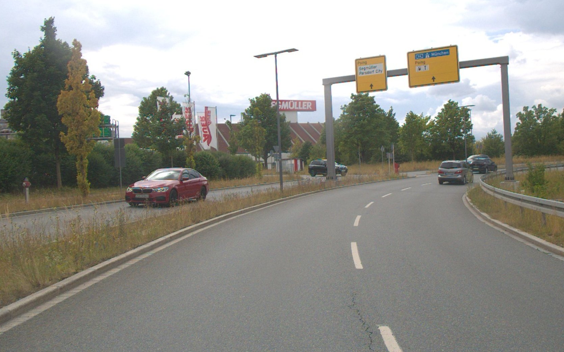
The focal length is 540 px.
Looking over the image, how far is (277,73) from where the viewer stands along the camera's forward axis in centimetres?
2709

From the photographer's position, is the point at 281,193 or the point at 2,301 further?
the point at 281,193

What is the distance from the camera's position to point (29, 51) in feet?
105

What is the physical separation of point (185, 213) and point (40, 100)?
67.8 ft

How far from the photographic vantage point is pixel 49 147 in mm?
34040

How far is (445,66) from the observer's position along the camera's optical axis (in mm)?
31695

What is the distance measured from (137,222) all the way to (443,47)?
24733mm

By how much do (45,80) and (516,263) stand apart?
29.4m

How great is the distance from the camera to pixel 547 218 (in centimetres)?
1247

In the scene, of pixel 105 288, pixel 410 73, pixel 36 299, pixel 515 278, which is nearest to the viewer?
pixel 36 299

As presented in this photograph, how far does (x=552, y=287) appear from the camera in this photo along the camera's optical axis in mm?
7005

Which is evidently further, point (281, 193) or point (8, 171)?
point (8, 171)

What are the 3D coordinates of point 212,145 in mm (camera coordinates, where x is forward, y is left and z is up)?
(55709, 7082, 3002)

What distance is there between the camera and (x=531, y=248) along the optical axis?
10.4 m

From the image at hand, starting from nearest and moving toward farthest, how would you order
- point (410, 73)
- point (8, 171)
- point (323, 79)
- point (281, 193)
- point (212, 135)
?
point (281, 193) < point (8, 171) < point (410, 73) < point (323, 79) < point (212, 135)

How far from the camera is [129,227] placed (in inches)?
482

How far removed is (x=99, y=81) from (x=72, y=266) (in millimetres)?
27458

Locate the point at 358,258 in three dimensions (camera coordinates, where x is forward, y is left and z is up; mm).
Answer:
(9257, -1305, -1331)

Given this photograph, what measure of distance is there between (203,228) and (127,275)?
5791 mm

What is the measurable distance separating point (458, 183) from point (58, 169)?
26138 millimetres

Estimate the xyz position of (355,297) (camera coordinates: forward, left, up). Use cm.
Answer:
(650, -88, -138)

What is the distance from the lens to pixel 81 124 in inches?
952

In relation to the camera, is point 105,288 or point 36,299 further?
point 105,288
